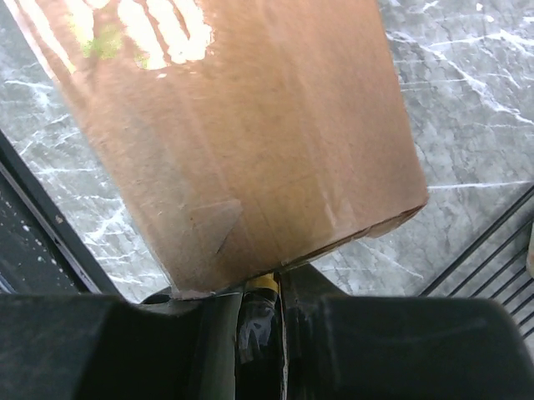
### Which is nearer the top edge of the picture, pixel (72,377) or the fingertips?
the fingertips

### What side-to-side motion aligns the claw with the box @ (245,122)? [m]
0.002 m to the left

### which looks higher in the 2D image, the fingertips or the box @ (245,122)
the box @ (245,122)

